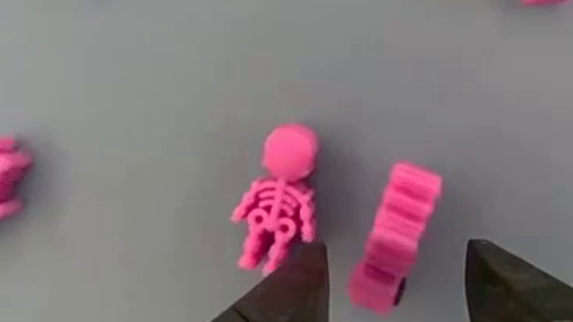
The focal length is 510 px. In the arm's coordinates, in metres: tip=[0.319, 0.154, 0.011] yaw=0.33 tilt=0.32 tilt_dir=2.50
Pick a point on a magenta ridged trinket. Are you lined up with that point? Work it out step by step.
Magenta ridged trinket: pixel (394, 234)
Spot straight below the gripper: (397, 276)
Gap right in the image ≈ 0.000 m
Gap up in the image ≈ 0.009 m
Image right, in the arm's axes = (cos(yaw), sin(yaw)) = (cos(0.33), sin(0.33)) = (0.946, 0.324)
Image up, in the arm's axes = (-sin(yaw), cos(yaw)) = (-0.324, 0.946)
Move = gap right * image right + gap up * image up = 0.000 * (0.946, 0.324) + 0.009 * (-0.324, 0.946) = (-0.003, 0.009) m
New position = tip + move = (0.319, 0.154) + (-0.003, 0.009) = (0.316, 0.163) m
Distance to move = sqrt((-0.003)^2 + 0.009^2) = 0.009 m
Lined up (within 0.02 m)? 0.009 < 0.02, so yes
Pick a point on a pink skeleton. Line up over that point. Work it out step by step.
Pink skeleton: pixel (272, 204)
Spot straight below the gripper: (397, 276)
Gap right in the image ≈ -0.028 m
Gap up in the image ≈ 0.015 m
Image right, in the arm's axes = (cos(yaw), sin(yaw)) = (cos(0.33), sin(0.33)) = (0.946, 0.324)
Image up, in the arm's axes = (-sin(yaw), cos(yaw)) = (-0.324, 0.946)
Move = gap right * image right + gap up * image up = -0.028 * (0.946, 0.324) + 0.015 * (-0.324, 0.946) = (-0.031, 0.005) m
New position = tip + move = (0.319, 0.154) + (-0.031, 0.005) = (0.288, 0.159) m
Distance to move = sqrt((-0.031)^2 + 0.005^2) = 0.031 m
Lined up to begin with (within 0.02 m)? 0.031 >= 0.02, so no
